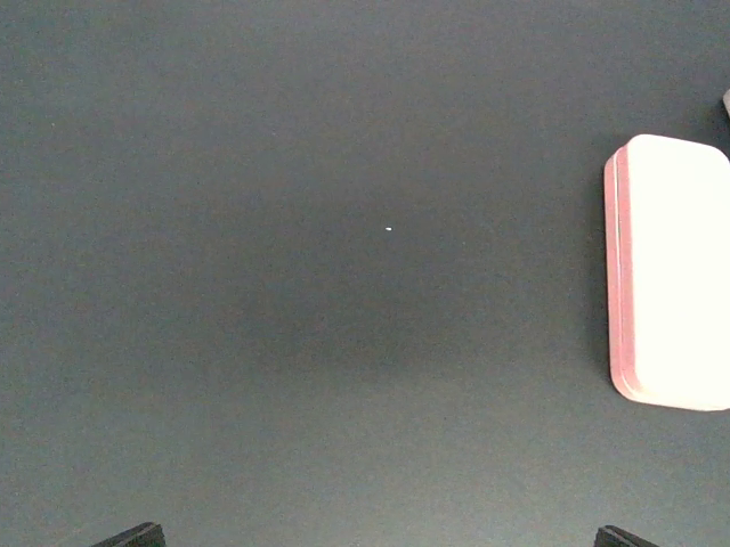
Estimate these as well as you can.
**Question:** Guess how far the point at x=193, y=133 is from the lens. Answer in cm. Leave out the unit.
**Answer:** 31.1

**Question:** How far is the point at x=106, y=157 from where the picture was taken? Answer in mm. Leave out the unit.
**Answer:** 300

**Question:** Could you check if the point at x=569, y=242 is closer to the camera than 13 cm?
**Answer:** No.

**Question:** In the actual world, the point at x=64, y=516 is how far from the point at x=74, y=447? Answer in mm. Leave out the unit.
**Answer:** 31

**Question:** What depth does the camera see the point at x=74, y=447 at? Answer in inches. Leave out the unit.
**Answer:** 9.7

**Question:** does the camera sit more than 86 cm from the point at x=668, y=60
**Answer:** No.

